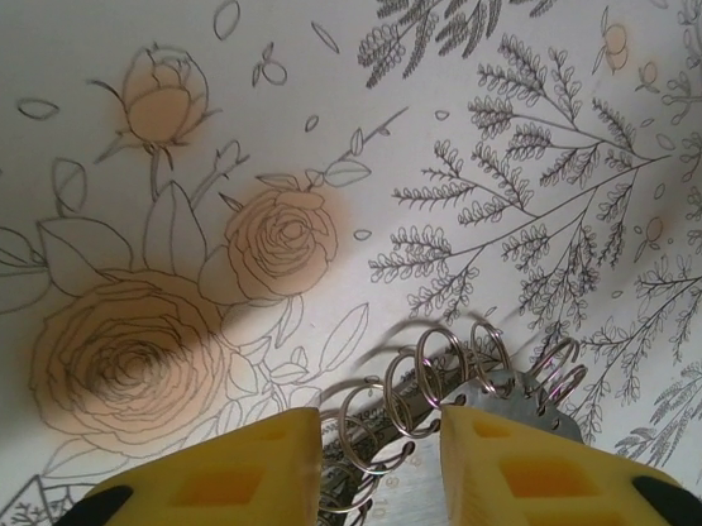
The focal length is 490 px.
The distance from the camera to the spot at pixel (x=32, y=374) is 4.0 inches.
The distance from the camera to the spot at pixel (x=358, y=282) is 5.0 inches.
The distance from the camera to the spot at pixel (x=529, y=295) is 6.1 inches.
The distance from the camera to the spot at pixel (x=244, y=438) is 3.1 inches.
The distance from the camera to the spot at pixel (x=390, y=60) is 4.6 inches.
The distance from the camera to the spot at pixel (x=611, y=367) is 7.1 inches.
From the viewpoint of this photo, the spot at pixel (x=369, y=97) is 4.6 inches away.
